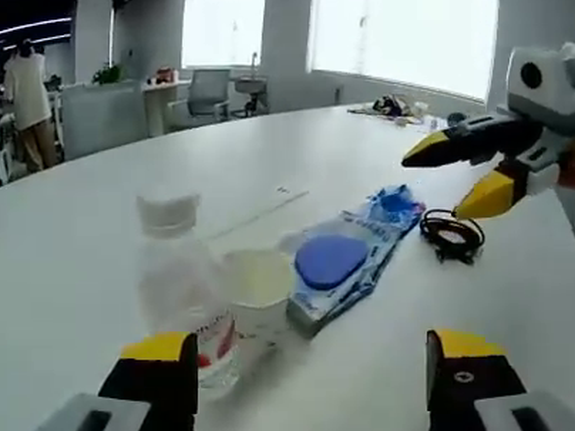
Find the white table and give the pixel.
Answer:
[46,263]

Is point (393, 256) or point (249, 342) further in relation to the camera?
point (393, 256)

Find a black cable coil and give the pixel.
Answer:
(454, 236)

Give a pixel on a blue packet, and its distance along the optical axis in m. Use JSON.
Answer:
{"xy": [372, 263], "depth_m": 0.365}

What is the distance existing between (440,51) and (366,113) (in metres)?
1.206

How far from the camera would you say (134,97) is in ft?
4.277

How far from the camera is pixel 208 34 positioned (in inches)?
137.80

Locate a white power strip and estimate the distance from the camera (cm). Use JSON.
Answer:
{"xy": [264, 212], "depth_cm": 48.9}

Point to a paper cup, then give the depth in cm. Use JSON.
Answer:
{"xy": [259, 286], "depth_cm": 22.8}

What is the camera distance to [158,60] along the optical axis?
4.336m

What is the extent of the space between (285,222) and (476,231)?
0.338 metres

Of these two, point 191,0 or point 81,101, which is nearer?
point 81,101

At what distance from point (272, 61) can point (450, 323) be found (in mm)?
3224

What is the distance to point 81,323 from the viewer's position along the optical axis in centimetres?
25.4

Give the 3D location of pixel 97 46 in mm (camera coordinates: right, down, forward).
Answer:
(-3580, -3014, 4030)

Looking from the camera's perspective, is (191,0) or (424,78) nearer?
(424,78)

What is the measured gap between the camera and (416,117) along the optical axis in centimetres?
157.7

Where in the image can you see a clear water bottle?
(181, 286)

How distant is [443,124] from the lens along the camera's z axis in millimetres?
1526

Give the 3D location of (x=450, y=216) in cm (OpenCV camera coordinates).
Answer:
(30.4, 0.5, 50.3)

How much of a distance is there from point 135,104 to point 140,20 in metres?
4.853

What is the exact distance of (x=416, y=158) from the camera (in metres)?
0.236

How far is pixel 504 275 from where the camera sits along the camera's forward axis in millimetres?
350
